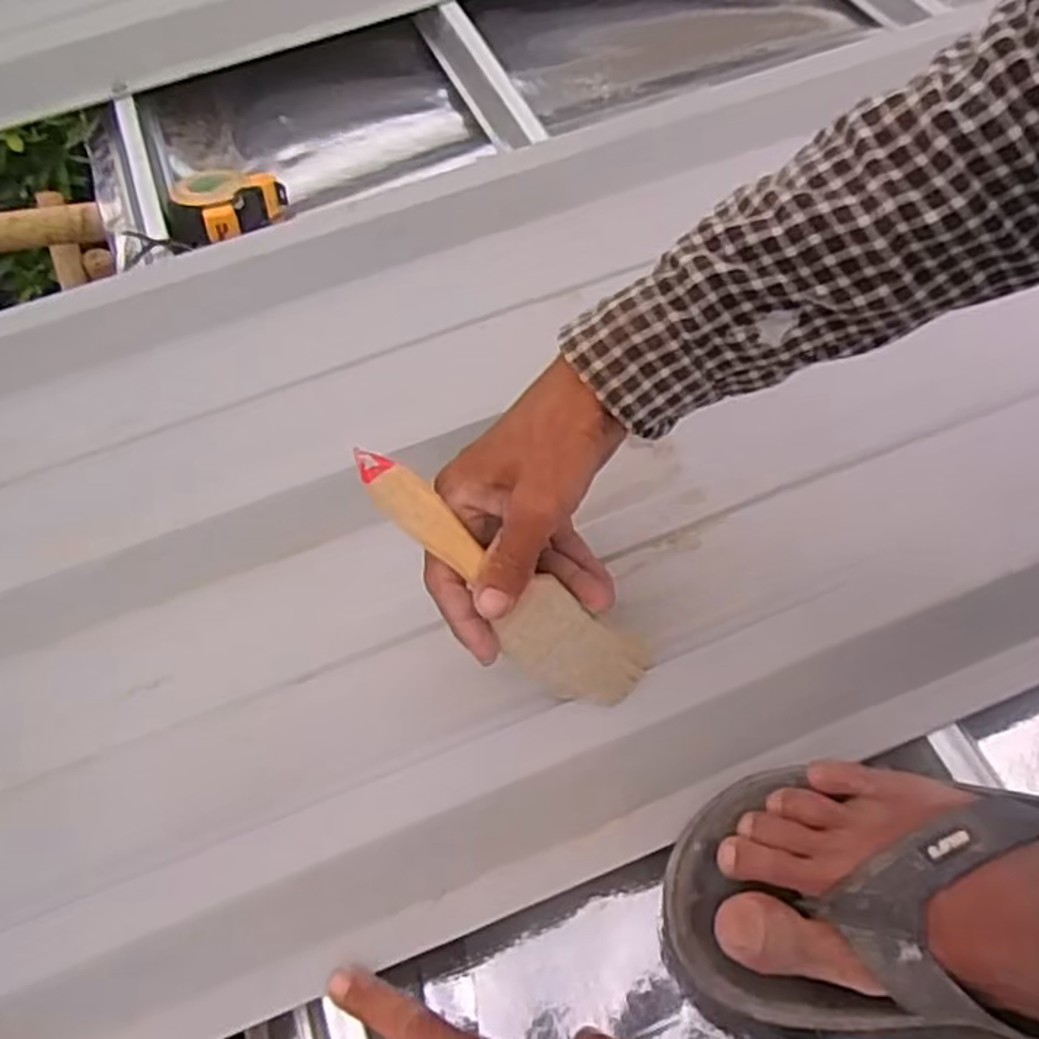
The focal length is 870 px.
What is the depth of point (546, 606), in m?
0.411
